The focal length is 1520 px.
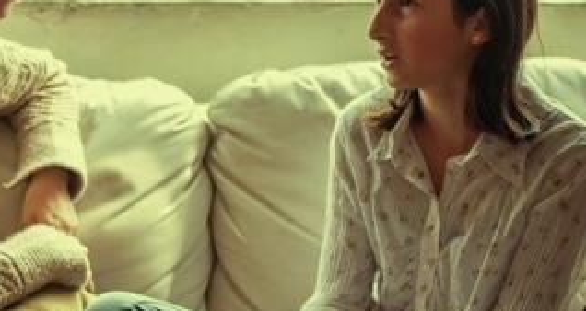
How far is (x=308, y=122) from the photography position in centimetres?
243

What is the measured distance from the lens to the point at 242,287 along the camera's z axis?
7.92 ft

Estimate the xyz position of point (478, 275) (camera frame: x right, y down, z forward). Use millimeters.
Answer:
(239, 155, 2009)

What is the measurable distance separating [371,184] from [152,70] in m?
0.74

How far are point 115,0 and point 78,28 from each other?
0.08 metres

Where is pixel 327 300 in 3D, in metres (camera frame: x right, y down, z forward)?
(0.05, 0.20, 2.11)

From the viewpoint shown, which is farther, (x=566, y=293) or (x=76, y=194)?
(x=76, y=194)

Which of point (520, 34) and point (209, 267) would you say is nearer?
point (520, 34)

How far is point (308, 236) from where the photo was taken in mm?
2400

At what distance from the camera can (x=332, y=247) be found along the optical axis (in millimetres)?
2145

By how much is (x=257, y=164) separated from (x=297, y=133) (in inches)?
3.2

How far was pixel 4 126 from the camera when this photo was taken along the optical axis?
237 cm

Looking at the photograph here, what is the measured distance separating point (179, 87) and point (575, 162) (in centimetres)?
95

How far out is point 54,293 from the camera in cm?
215

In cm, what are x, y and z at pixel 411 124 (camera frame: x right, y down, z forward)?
(16, -4, 213)

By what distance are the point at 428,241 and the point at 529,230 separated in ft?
0.50

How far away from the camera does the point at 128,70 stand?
8.94 ft

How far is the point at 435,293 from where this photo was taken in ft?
6.73

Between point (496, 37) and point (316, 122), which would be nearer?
point (496, 37)

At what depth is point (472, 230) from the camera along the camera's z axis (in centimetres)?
203

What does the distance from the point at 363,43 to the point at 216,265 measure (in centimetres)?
52
